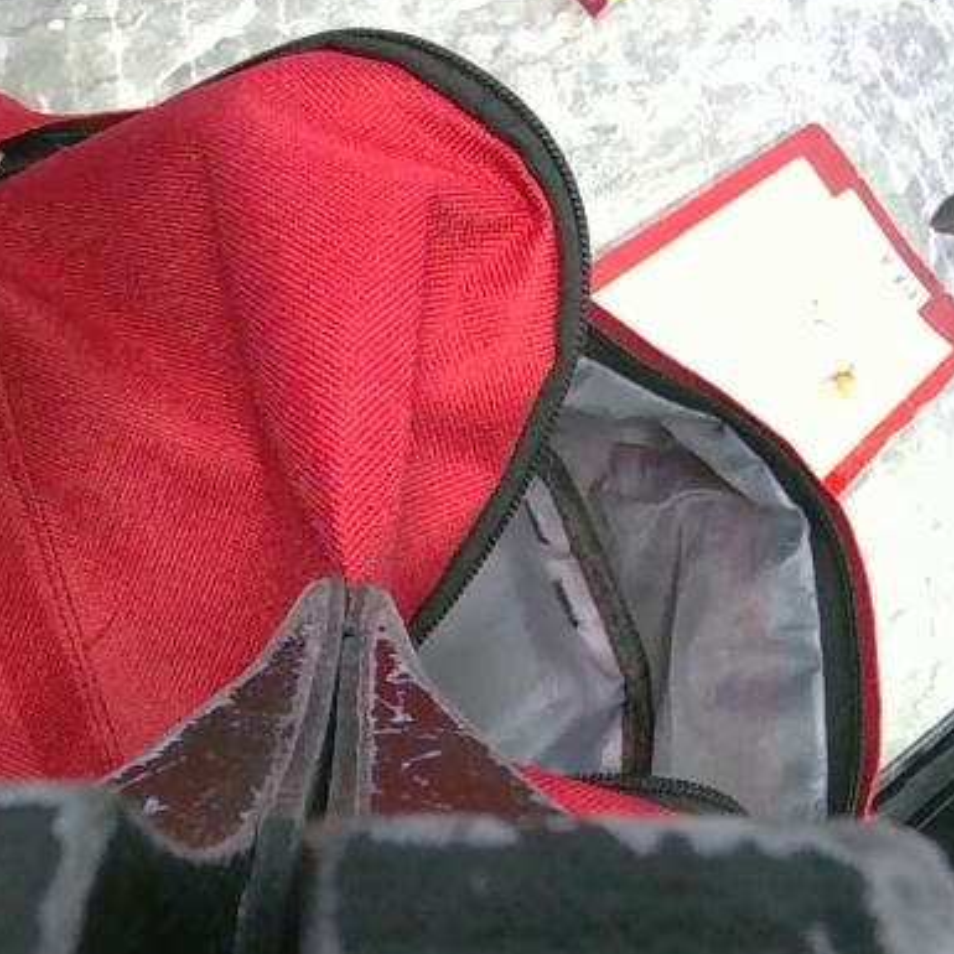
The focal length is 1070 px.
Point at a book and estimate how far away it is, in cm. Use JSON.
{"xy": [769, 286], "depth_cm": 44.0}
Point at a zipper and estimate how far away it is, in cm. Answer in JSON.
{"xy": [588, 546], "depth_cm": 35.4}
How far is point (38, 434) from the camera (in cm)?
19.1
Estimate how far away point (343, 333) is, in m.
0.167
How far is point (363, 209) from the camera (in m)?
0.174
